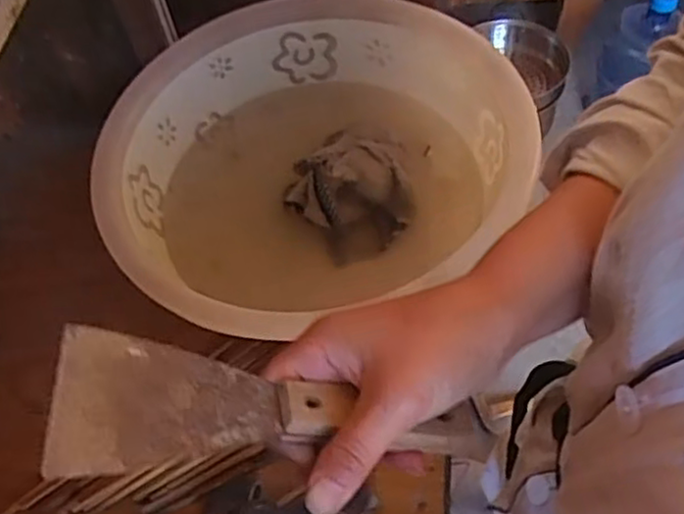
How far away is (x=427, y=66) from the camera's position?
0.692 m

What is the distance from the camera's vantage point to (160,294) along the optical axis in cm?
53.2

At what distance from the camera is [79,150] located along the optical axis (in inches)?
33.74

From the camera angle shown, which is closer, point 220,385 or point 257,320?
point 220,385

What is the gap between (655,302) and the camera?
0.230 metres

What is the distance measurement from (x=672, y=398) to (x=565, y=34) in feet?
6.494

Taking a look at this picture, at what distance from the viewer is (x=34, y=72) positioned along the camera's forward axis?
76.4 centimetres

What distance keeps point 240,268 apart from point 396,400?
0.408 metres

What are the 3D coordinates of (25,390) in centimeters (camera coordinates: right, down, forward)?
(-28.3, 12.0, 62.4)

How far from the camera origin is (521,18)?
1.922m

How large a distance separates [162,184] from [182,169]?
0.118 ft

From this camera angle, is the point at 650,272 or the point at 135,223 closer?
the point at 650,272

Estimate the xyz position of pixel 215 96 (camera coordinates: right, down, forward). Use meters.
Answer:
(-0.131, -0.166, 0.724)

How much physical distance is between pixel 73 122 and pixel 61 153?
0.041m

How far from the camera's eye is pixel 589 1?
1.918m

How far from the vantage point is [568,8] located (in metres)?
1.944

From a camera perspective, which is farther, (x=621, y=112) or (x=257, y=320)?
(x=257, y=320)

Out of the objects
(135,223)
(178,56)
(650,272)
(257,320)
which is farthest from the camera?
(178,56)

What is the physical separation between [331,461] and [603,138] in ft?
0.698

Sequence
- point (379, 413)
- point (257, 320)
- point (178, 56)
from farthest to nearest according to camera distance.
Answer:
point (178, 56)
point (257, 320)
point (379, 413)

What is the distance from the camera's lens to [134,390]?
11.10 inches

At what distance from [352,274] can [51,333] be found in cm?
29.5

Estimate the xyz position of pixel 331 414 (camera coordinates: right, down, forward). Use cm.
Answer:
(-0.4, 6.8, 29.6)
